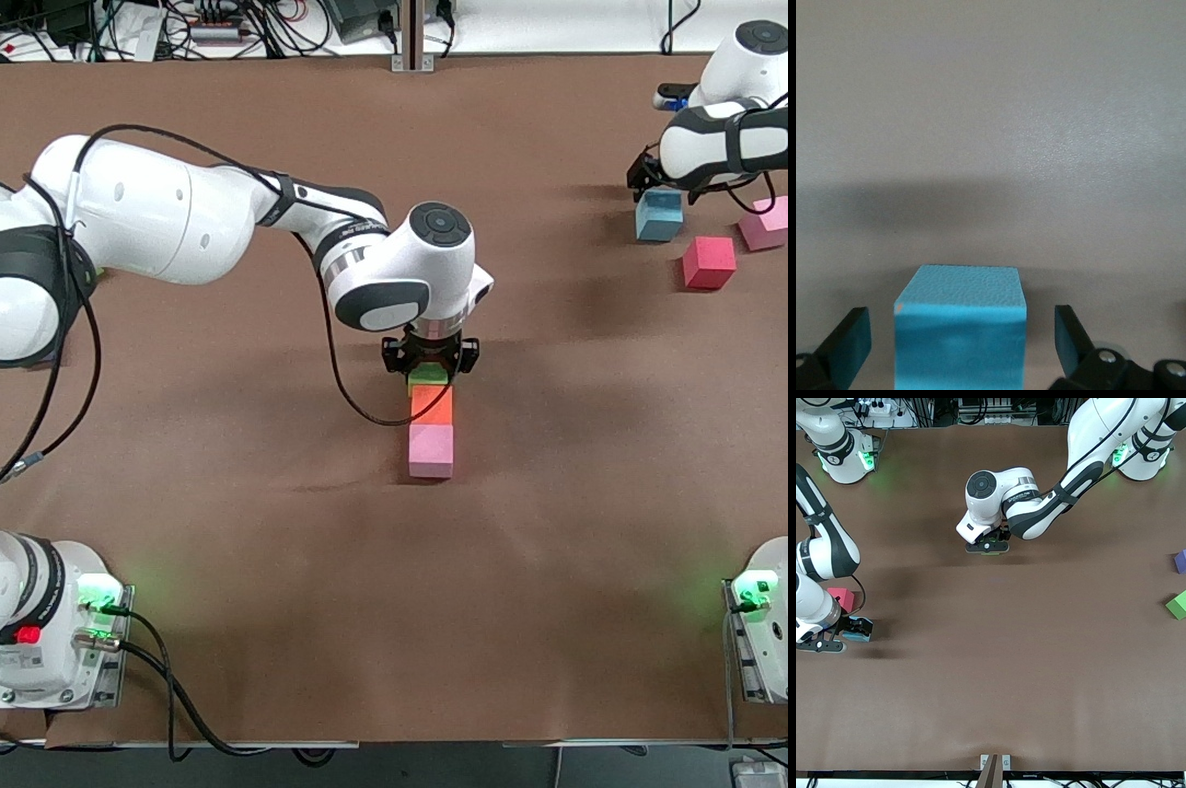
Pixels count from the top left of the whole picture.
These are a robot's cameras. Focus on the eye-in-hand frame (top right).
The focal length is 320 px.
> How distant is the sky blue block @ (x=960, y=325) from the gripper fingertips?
Approximately 28 millimetres.
